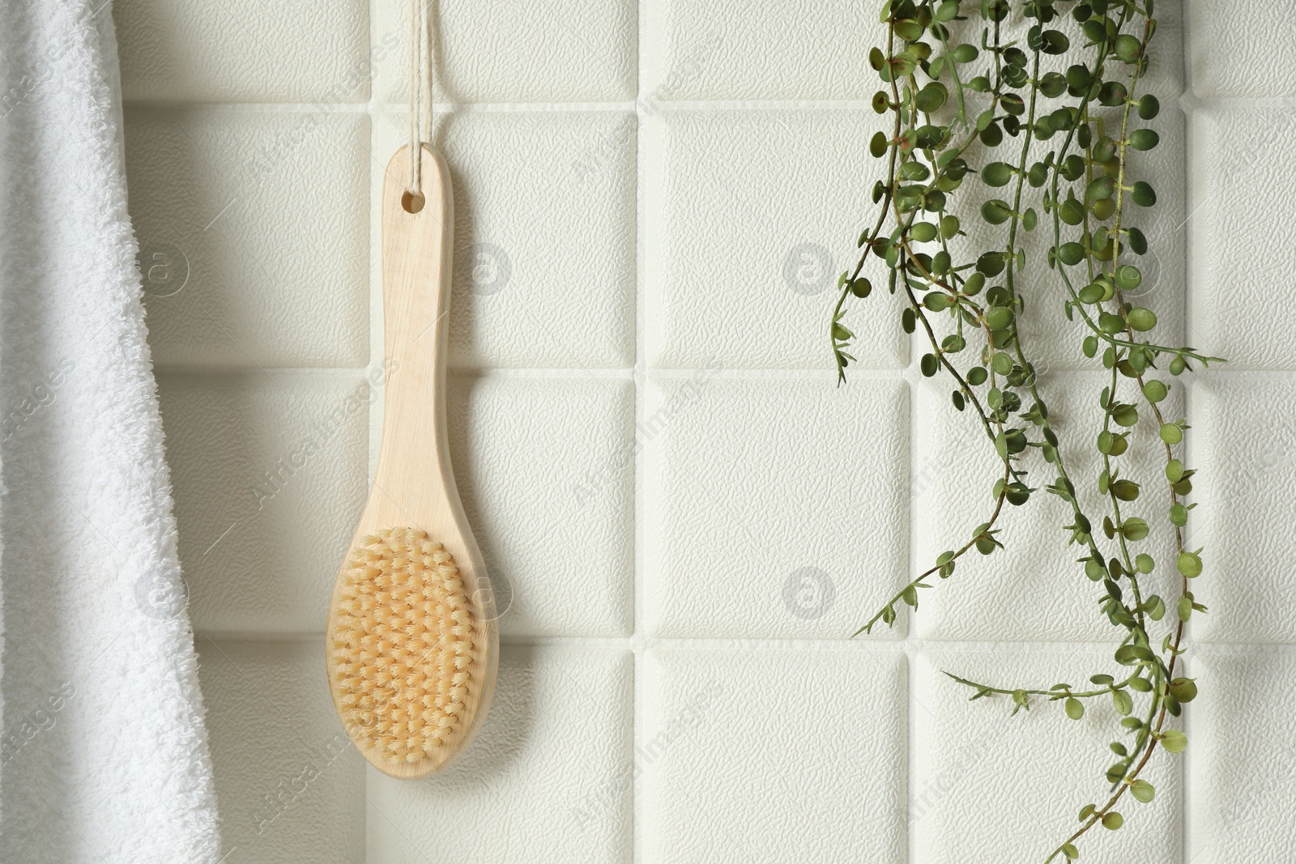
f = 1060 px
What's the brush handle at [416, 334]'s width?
about 0.024 m
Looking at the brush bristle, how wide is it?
about 0.053 m
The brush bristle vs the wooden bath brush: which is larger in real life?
the wooden bath brush
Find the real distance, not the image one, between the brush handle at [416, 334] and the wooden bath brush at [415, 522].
about 0.072 m
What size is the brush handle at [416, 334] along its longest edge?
about 0.144 m
